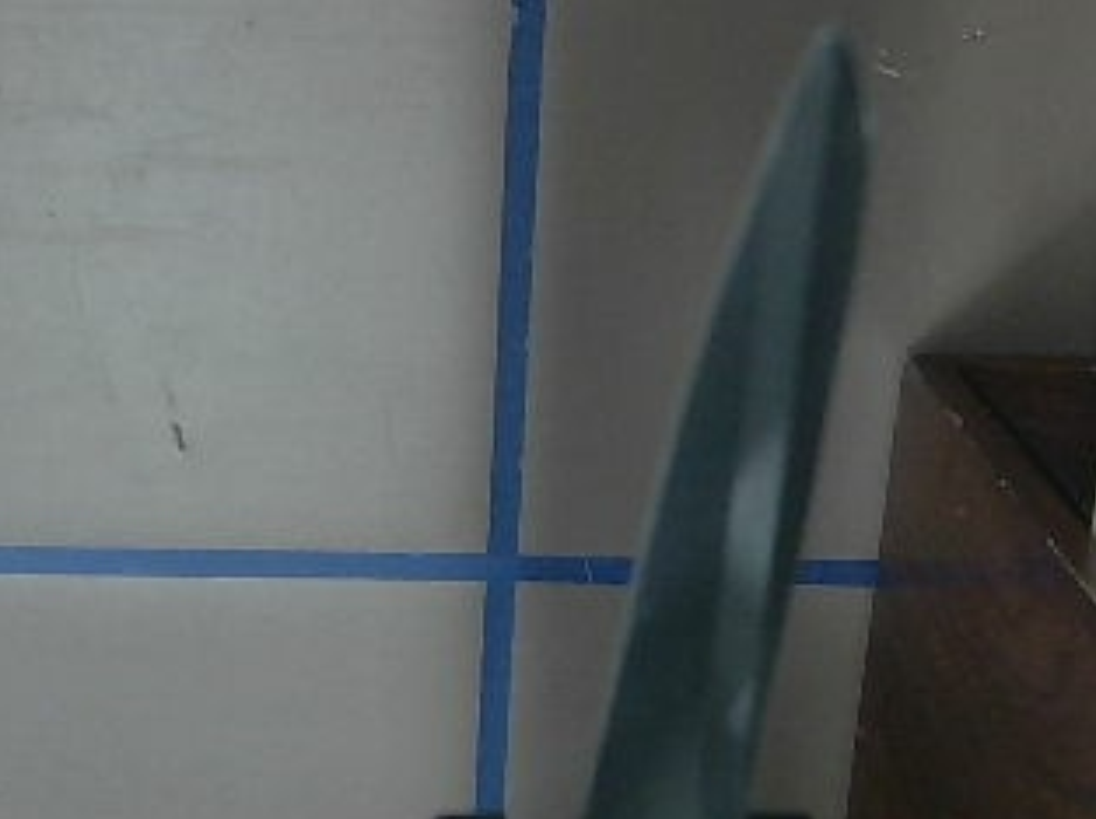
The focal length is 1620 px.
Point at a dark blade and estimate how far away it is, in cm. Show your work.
Location: (740, 470)
Edge pixels: (654, 533), (793, 566)
Size in the image = √((793 − 654)² + (566 − 533)²) = 143 px
Actual size ≈ 1.2 cm
Depth = focal length × actual size ÷ size in the image = 1620 × 1.2 ÷ 143 = 13.6 cm
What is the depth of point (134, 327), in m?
0.50
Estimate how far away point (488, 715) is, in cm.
54.9
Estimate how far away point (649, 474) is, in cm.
51.8
